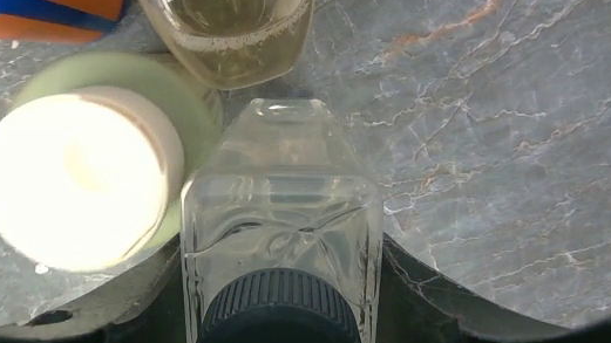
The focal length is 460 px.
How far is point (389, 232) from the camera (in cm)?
30.2
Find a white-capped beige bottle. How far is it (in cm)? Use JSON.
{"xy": [83, 167], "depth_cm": 11.3}
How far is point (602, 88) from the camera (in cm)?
29.4
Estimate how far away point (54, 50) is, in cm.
24.9
